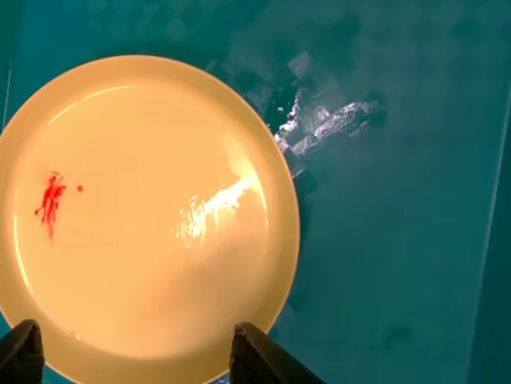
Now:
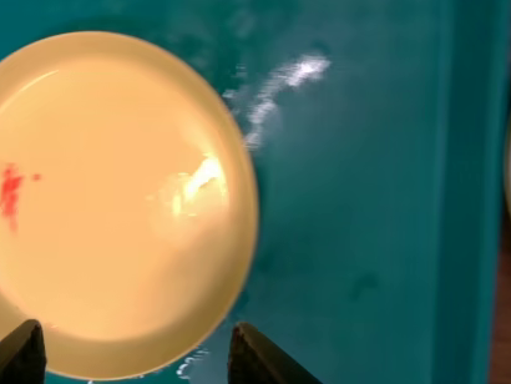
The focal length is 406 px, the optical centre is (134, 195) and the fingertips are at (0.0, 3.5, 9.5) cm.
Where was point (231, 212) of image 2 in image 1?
[269, 242]
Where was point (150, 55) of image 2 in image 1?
[205, 83]
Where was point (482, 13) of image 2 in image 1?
out of view
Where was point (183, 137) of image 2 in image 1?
[228, 161]
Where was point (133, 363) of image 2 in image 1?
out of view
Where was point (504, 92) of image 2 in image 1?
out of view
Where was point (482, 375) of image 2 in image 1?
out of view
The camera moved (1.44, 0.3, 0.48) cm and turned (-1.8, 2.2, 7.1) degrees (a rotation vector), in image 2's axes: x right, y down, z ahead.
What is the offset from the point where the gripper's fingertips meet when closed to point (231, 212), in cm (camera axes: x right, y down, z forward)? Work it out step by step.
Same point in image 1: (269, 242)
Lens distortion: small
With the camera's turn undone = (269, 242) rotated by (1.8, -2.2, -7.1) degrees = (256, 213)
Shift in x = 256 - 231 = 25 px
Pixels from centre = 256 - 134 = 122 px
Depth = (focal length * move right - pixels from centre * move ahead) / shift = (406 * 1.44 - 122 * 0.48) / 25 = (584.64 - 58.56) / 25 = 526.08 / 25 = 21.0 cm
Right of the camera = (x - centre x) * depth / focal length = (231 - 134) * 21.0 / 406 = 5.0 cm
Down from the camera = (y - centre y) * depth / focal length = (212 - 195) * 21.0 / 406 = 0.9 cm
From the fingertips = (right, down, depth) - fingertips = (5.0, 0.9, 21.0) - (0.0, 3.5, 9.5) = (5.0, -2.6, 11.5) cm
If I closed now, would that point be between the fingertips? no
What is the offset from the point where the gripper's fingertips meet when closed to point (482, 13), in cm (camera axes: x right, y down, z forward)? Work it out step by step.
Same point in image 1: out of view, so can't triangulate
Estimated depth ≈ 17.2 cm
Right of the camera ≈ 15.0 cm
Down from the camera ≈ -7.8 cm
From the fingertips = (right, down, depth) - fingertips = (15.0, -7.8, 17.2) - (0.0, 3.5, 9.5) = (15.0, -11.3, 7.7) cm
If I closed now, would that point be between the fingertips? no
